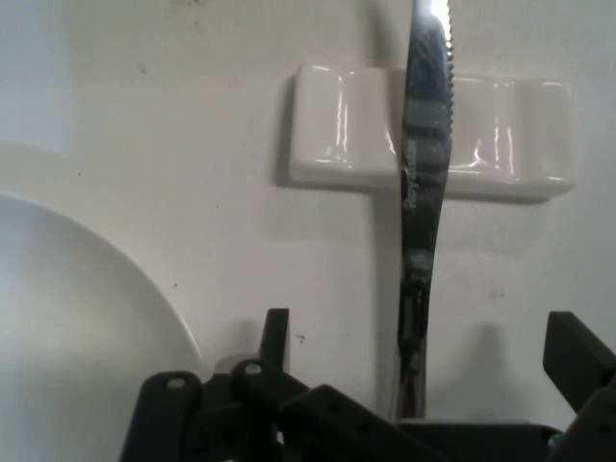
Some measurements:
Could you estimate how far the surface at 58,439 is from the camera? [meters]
~0.197 m.
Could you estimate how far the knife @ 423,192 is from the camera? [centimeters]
~20.4 cm.
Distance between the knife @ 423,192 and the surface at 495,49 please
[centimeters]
~7.1 cm.
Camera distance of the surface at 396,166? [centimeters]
~20.4 cm.
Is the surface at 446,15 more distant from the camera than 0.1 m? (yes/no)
Yes.
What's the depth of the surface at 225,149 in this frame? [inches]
~8.6 in.
